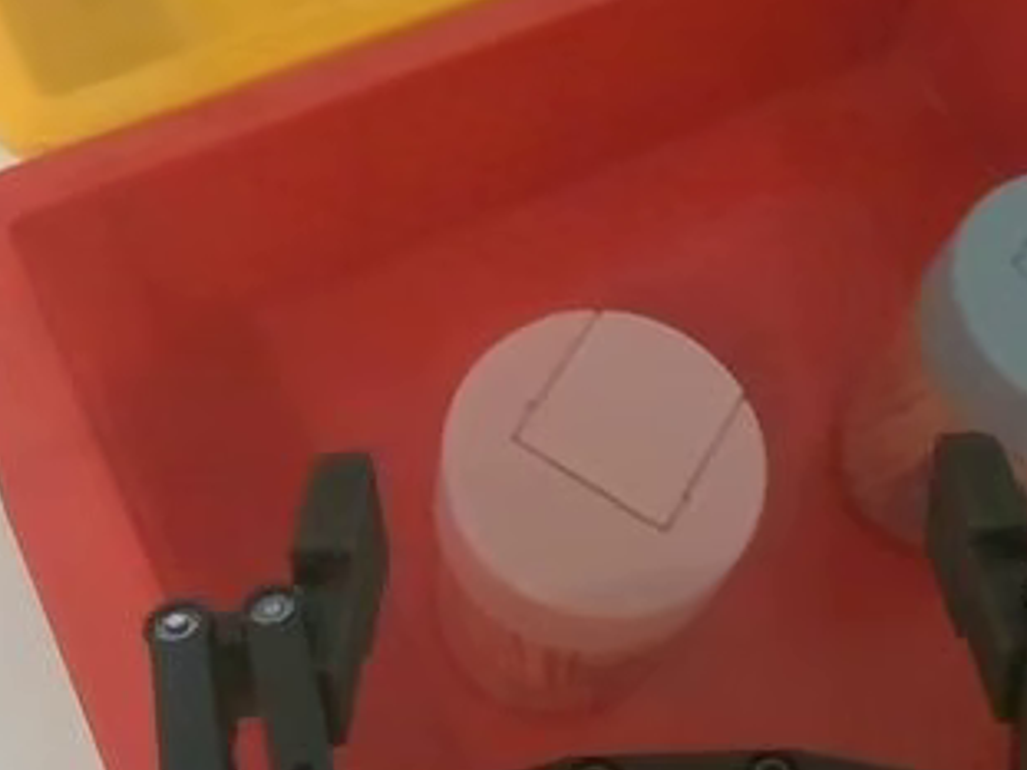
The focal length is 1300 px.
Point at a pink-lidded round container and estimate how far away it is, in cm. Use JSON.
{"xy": [602, 480], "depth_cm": 19.1}
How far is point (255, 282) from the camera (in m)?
0.271
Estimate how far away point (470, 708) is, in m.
0.252
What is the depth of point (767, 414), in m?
0.286
